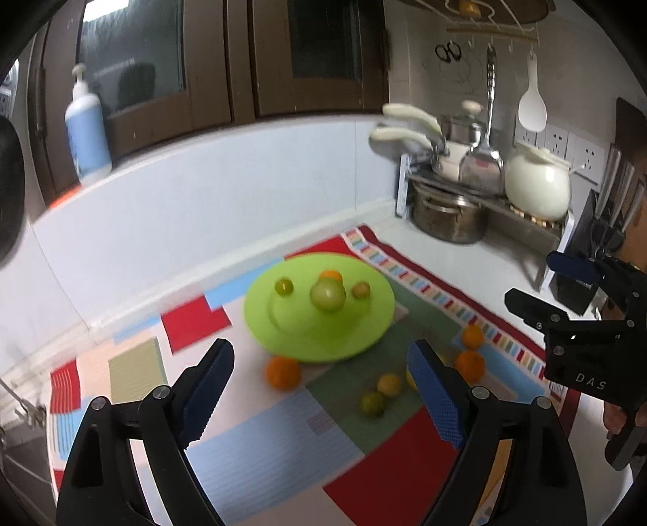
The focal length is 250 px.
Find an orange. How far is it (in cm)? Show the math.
Pixel: (283, 372)
Opposite edges: (264, 369), (301, 378)
Apparent size = sqrt((301 - 264)^2 + (378 - 369)^2) = 38 px
Real size ≈ 4.2 cm
Distance = focal length * real size / apparent size = 250 * 4.2 / 38 = 27.6 cm
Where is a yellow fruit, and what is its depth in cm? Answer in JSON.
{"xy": [389, 384], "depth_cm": 24.1}
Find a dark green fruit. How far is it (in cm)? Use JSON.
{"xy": [373, 404], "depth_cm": 22.6}
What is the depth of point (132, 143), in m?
0.265
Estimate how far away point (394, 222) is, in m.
0.584
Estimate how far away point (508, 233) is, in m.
0.528
